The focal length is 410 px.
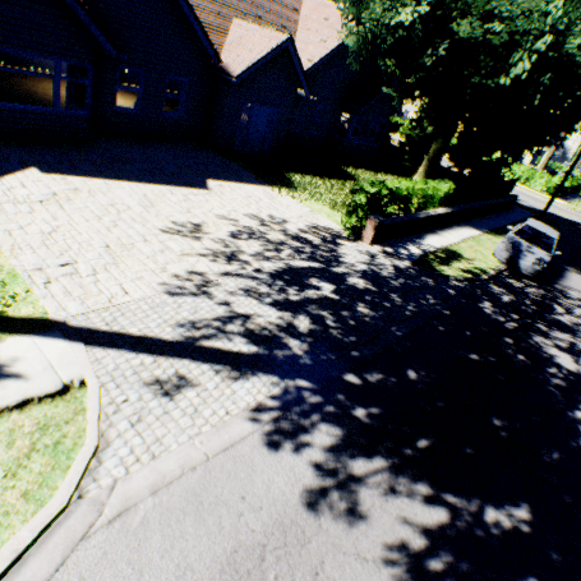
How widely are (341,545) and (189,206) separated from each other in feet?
32.4

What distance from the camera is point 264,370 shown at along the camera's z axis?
714cm

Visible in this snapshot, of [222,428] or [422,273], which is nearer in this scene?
[222,428]

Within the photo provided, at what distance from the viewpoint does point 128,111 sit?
15.7m

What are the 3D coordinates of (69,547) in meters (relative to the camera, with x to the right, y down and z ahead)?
(-2.21, 2.56, 4.21)

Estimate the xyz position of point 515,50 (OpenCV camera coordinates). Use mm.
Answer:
(8460, -9058, 14960)

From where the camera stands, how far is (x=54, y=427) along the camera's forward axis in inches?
202

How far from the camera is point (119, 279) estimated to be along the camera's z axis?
8.21 m

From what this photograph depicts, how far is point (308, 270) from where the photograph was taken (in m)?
10.9

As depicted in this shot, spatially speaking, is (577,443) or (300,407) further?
(577,443)

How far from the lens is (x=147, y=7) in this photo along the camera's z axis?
14.2 m

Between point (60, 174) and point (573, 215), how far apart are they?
38.2 m

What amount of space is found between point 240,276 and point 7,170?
699 centimetres

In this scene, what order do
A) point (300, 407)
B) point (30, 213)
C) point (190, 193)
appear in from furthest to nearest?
point (190, 193) → point (30, 213) → point (300, 407)

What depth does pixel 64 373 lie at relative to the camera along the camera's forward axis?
5827mm

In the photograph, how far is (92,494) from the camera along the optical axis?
4.68 meters

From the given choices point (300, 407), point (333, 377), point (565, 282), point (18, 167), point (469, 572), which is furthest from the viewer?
point (565, 282)

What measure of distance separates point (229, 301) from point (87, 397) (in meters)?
3.53

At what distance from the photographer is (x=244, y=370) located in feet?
22.9

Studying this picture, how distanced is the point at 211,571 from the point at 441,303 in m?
9.16

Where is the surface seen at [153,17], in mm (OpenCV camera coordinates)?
(-4953, -9928, 14549)

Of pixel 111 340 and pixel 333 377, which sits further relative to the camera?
pixel 333 377

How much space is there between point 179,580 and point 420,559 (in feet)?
9.51
